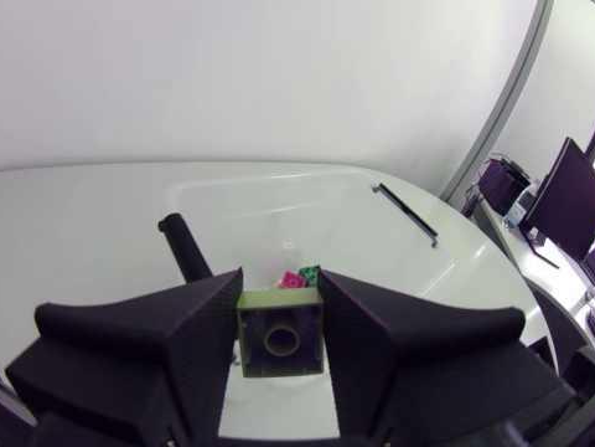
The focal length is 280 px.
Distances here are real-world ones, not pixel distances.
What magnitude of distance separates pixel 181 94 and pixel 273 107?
0.213m

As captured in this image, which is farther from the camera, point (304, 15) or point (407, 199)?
point (407, 199)

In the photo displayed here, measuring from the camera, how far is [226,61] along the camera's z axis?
18.08 inches

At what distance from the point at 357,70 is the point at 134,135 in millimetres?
549

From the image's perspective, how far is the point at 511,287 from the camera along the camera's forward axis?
2.226 ft

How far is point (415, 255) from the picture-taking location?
34.2 centimetres

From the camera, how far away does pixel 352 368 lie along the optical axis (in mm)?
65

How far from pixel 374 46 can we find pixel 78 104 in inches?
26.90

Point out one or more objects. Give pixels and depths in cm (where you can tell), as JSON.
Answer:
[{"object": "lime-green duplo brick", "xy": [280, 338], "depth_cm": 9.9}, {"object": "clear container", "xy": [304, 224]}]

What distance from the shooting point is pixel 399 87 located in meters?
0.746

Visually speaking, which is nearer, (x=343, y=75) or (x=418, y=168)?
(x=343, y=75)

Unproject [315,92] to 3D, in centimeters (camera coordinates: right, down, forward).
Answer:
(4.6, -31.0, 61.8)

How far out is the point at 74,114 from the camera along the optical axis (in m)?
0.363

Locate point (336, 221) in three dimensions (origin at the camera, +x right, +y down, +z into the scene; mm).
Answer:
(58, -2, 414)

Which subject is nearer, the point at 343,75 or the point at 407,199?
the point at 343,75

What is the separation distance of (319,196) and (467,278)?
521 millimetres

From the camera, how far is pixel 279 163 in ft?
2.298

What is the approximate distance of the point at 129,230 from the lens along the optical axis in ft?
1.238
